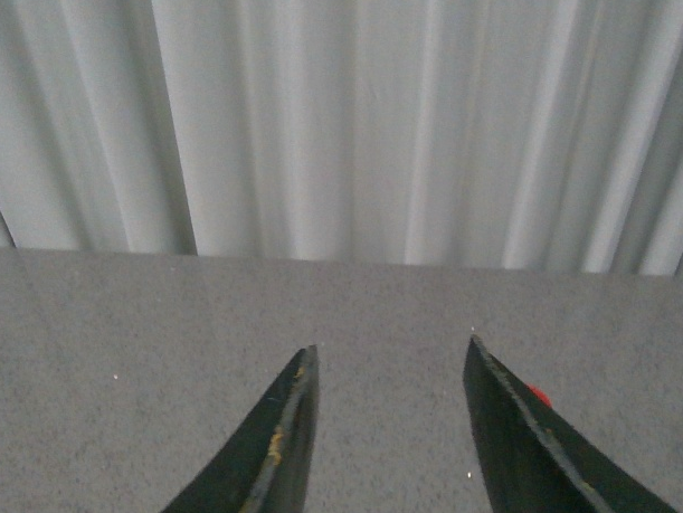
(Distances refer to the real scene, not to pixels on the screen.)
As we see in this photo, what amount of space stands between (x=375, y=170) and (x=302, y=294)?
0.638ft

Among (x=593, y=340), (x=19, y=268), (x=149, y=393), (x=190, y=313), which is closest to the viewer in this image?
(x=149, y=393)

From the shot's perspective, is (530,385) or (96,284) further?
(96,284)

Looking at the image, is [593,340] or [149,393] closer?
[149,393]

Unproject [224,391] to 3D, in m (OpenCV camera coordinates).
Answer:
(-0.115, 0.133, 0.436)

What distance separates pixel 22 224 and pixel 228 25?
45.2cm

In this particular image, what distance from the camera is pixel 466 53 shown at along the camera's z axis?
52.6 cm

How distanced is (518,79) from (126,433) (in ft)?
1.862

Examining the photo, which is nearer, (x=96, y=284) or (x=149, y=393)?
(x=149, y=393)

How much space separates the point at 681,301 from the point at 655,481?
12.23 inches

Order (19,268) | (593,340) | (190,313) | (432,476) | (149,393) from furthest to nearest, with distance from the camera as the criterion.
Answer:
1. (19,268)
2. (190,313)
3. (593,340)
4. (149,393)
5. (432,476)

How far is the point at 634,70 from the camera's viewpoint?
52.2cm

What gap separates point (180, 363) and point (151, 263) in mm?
256

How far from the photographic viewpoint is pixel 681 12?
46.9cm

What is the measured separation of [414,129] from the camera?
1.851ft

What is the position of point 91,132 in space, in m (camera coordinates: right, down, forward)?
(-0.338, -0.168, 0.603)

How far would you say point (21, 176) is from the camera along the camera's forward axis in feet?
2.133

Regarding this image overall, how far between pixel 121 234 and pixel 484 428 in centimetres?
70.6

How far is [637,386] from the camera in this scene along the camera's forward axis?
1.418ft

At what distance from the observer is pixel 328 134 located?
1.928 feet

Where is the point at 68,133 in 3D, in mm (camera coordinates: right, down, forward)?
(-385, -174, 630)

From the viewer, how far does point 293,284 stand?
617mm

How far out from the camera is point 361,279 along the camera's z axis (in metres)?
0.623
